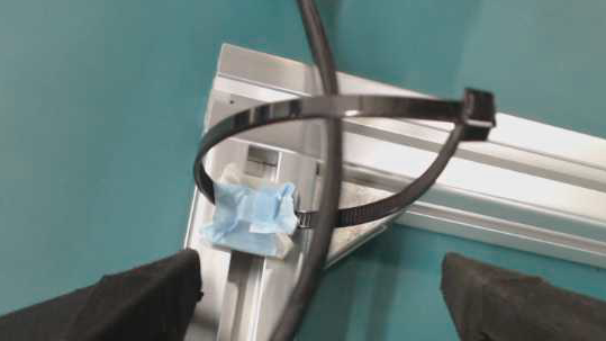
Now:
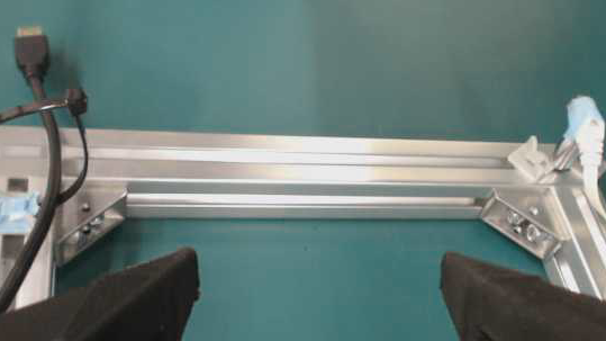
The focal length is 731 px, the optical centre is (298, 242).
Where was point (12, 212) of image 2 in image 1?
[256, 218]
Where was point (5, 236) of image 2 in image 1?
[235, 253]
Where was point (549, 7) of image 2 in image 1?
out of view
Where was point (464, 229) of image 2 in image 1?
out of view
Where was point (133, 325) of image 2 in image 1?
on the gripper
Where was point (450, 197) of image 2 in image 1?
out of view
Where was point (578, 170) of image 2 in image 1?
out of view
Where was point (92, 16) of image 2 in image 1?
out of view
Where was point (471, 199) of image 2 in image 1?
out of view
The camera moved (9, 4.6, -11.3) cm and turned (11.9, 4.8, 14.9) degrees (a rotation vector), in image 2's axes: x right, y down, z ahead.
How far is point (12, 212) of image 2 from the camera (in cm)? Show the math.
Match in image 1: (256, 218)
Lens distortion: small
Corrected for the turn = (256, 218) rotated by (-11.9, -4.8, -14.9) degrees = (209, 390)
Shift in x = 209 − 12 = 197 px
Pixels from centre = 209 − 298 = -89 px
Depth = (focal length × move right − pixels from centre × move ahead) / shift = (731 × 9 − (-89) × (-11.3)) / 197 = (6579 − 1005.7) / 197 = 5573.3 / 197 = 28.3 cm
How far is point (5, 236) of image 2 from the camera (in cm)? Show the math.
Match in image 1: (235, 253)
Lens distortion: small
Corrected for the turn = (235, 253) rotated by (-11.9, -4.8, -14.9) degrees = (196, 432)
Shift in y = 432 − 236 = 196 px
Pixels from centre = 432 − 242 = 190 px
Depth = (focal length × move down − pixels from centre × move ahead) / shift = (731 × 4.6 − 190 × (-11.3)) / 196 = (3362.6 − (-2147)) / 196 = 5509.6 / 196 = 28.1 cm
